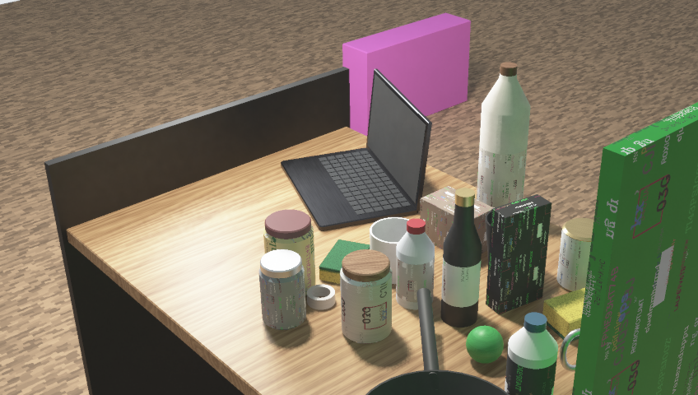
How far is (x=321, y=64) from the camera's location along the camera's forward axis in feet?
14.68

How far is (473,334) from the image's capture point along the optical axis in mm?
1402

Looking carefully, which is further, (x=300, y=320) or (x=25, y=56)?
(x=25, y=56)

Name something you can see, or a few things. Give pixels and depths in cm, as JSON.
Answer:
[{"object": "bottle", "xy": [414, 264], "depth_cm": 150.3}]

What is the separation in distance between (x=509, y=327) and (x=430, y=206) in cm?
29.6

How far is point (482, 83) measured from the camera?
4226 millimetres

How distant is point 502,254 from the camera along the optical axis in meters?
1.47

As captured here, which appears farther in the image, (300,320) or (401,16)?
(401,16)

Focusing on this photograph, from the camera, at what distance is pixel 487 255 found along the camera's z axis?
1689 mm

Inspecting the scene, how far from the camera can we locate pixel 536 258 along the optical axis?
1.52 metres

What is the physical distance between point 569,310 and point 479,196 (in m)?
0.37

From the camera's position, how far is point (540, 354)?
126.5cm

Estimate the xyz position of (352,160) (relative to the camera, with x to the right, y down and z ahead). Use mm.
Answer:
(8, -79, 2008)

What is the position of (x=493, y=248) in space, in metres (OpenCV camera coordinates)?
(0.231, 0.081, 1.491)

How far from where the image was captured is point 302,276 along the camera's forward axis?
1.47m

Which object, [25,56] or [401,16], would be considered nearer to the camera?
[25,56]

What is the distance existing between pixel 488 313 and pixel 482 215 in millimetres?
199

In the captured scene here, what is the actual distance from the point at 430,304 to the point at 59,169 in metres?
0.76
